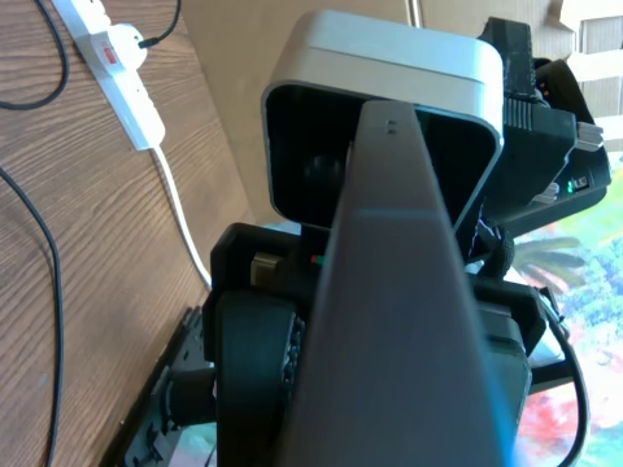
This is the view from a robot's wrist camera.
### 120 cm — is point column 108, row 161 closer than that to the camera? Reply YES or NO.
YES.

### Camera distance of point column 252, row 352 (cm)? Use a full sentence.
Point column 252, row 352 sits 9.8 cm from the camera.

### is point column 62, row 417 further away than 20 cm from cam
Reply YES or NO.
YES.

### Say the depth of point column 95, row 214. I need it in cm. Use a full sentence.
Point column 95, row 214 has a depth from the camera of 49.8 cm.

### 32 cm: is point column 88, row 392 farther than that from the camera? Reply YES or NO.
YES.

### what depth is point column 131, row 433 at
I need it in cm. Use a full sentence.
Judging by eye, point column 131, row 433 is 47.8 cm from the camera.

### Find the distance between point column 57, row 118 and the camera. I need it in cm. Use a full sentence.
Relative to the camera, point column 57, row 118 sits at a depth of 46.7 cm.

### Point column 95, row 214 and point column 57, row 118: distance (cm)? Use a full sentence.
The real-world distance between point column 95, row 214 and point column 57, row 118 is approximately 10.7 cm.

